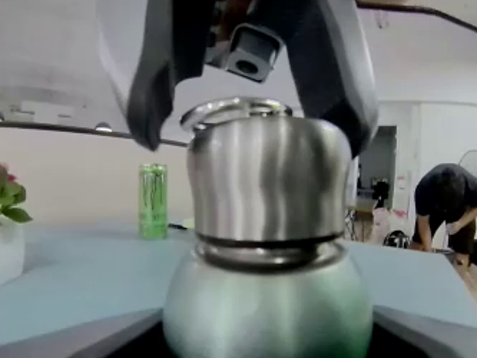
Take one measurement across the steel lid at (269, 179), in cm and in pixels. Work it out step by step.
True size ≈ 4.0 cm
Edges: (269, 115), (269, 248)
Size in the image = 248 - 115 = 133 px
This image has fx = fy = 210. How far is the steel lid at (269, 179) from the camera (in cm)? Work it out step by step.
Distance from the camera = focal length · true size / size in the image = 210 · 4.0 / 133 = 6.3 cm
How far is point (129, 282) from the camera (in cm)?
22.1
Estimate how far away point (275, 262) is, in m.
0.066
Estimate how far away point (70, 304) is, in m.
0.160
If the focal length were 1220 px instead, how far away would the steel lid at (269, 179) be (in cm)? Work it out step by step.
Distance from the camera = focal length · true size / size in the image = 1220 · 4.0 / 133 = 36.7 cm
